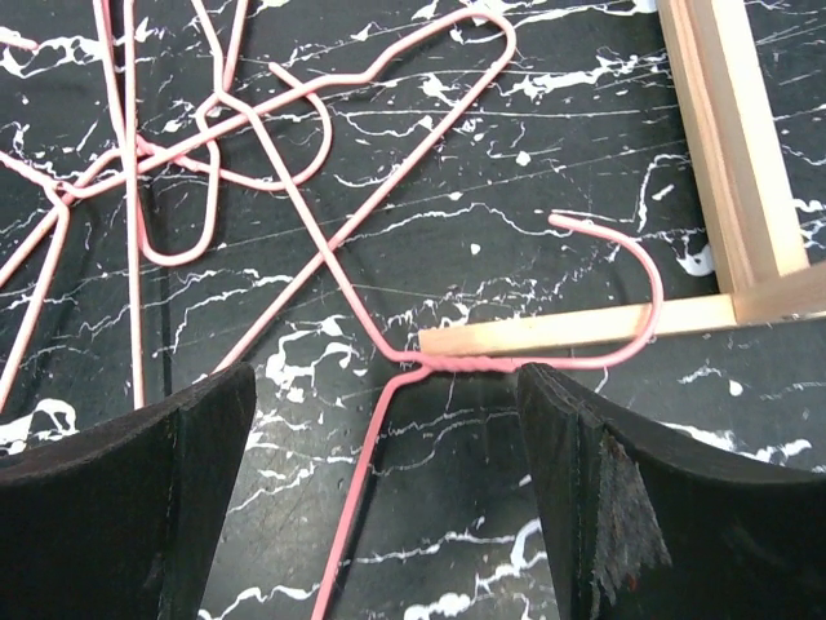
**Question:** What direction, left or right, puts the gripper in line with the wooden rack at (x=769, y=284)? Tell me briefly.
**Answer:** right

**Question:** How far forward must the end effector still travel before its fingertips draw level with the wooden rack, in centimetres? Tell me briefly.
**Answer:** 3.5 centimetres more.

**Question:** State the lateral offset of the wooden stick at (x=753, y=225) with respect to the gripper tips. Use centimetres. Tell me briefly.
**Answer:** Best guess: 13.6 centimetres right.

**Question:** Compute the distance along the gripper's forward axis from the finger tips to the wooden stick at (x=753, y=225). Use centimetres. Tell me briefly.
**Answer:** Roughly 6.0 centimetres ahead of the tips.

